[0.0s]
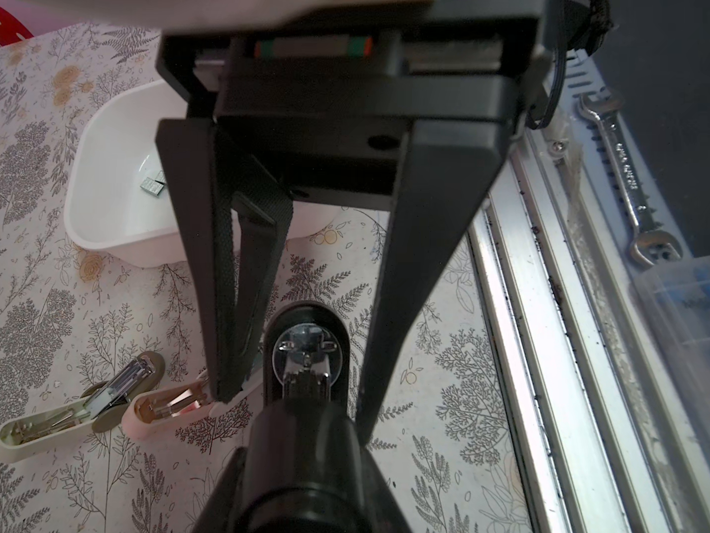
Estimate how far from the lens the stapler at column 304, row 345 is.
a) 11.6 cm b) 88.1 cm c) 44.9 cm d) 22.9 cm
a) 11.6 cm
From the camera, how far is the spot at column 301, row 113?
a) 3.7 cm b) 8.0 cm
b) 8.0 cm
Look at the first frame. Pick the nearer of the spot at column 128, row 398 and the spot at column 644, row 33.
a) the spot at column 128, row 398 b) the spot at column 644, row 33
a) the spot at column 128, row 398
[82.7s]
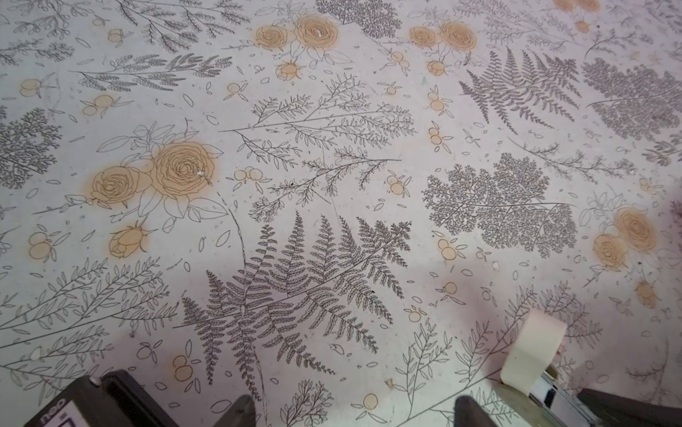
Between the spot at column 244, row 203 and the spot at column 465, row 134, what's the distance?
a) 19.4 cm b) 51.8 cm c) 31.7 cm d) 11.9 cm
a) 19.4 cm
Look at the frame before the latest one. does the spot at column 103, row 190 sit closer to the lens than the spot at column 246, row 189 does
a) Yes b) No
b) No
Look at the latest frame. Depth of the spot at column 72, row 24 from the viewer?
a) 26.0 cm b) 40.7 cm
a) 26.0 cm
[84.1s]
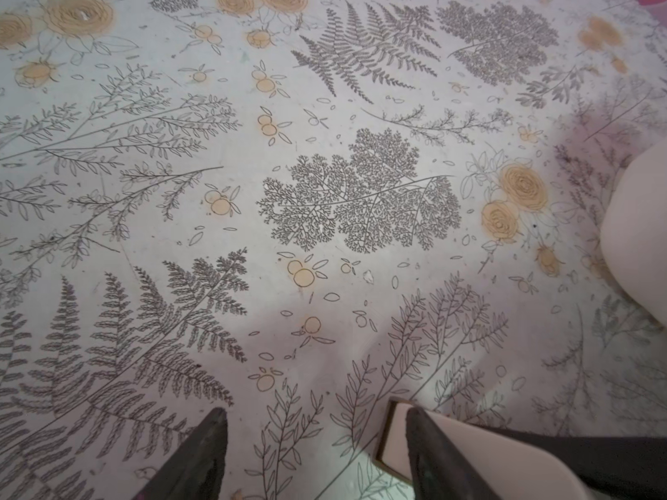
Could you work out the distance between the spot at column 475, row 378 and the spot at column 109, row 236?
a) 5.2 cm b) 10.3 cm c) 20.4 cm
c) 20.4 cm
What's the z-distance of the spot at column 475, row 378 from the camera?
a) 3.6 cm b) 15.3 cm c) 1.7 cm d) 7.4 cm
b) 15.3 cm
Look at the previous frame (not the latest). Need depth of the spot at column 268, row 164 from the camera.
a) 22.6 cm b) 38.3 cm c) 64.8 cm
a) 22.6 cm
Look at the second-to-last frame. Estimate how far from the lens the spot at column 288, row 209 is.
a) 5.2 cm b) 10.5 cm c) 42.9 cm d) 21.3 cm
d) 21.3 cm
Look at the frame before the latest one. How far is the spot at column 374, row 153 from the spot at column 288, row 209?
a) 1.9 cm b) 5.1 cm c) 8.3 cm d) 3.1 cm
c) 8.3 cm
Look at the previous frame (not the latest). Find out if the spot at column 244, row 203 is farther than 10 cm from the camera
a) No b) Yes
b) Yes
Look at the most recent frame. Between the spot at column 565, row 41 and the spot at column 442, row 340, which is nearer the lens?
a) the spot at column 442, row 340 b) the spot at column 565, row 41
a) the spot at column 442, row 340
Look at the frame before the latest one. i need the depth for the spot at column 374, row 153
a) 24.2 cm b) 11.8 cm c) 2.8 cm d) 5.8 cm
a) 24.2 cm
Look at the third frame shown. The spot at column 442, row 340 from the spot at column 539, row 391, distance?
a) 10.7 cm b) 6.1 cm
b) 6.1 cm
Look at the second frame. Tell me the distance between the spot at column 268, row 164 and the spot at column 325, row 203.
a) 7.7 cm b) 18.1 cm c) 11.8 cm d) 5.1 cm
d) 5.1 cm
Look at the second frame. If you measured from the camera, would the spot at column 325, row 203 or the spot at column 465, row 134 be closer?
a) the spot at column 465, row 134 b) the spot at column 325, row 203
b) the spot at column 325, row 203
